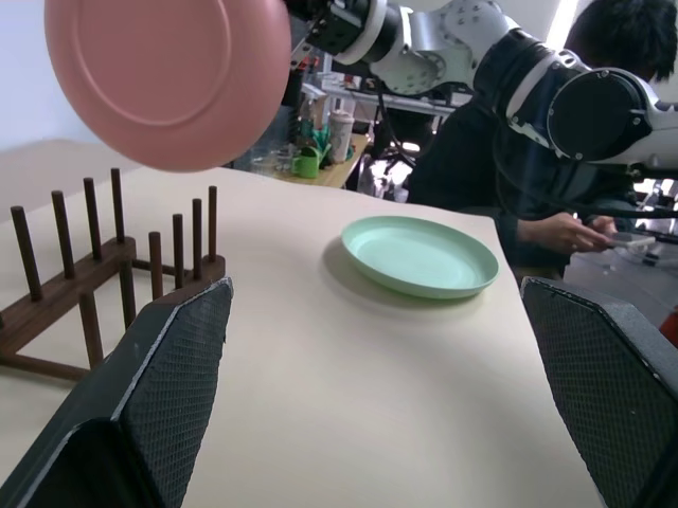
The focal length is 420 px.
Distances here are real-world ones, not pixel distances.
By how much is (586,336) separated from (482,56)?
342 mm

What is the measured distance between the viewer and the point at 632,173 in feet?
0.999

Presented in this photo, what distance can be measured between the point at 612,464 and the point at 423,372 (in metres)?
0.269

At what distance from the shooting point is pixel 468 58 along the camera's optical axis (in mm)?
369

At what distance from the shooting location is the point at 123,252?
39.8 centimetres

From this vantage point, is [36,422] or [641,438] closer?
[641,438]

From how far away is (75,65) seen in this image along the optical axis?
0.245 meters

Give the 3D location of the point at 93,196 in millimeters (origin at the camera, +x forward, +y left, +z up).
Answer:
(334, 196, 49)

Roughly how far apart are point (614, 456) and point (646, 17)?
107.9 cm

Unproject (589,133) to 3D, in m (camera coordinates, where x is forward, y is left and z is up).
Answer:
(0.291, -0.177, 0.087)

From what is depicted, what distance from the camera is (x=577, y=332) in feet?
0.262

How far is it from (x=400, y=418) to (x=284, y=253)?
25.3cm

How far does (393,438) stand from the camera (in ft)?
0.885

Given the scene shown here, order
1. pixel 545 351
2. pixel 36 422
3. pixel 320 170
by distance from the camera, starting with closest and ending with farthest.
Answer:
1. pixel 545 351
2. pixel 36 422
3. pixel 320 170

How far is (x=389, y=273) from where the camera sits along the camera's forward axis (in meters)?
0.472

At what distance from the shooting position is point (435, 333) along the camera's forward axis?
38.0 cm

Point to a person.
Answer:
(531, 180)

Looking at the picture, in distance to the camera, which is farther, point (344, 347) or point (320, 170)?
point (320, 170)
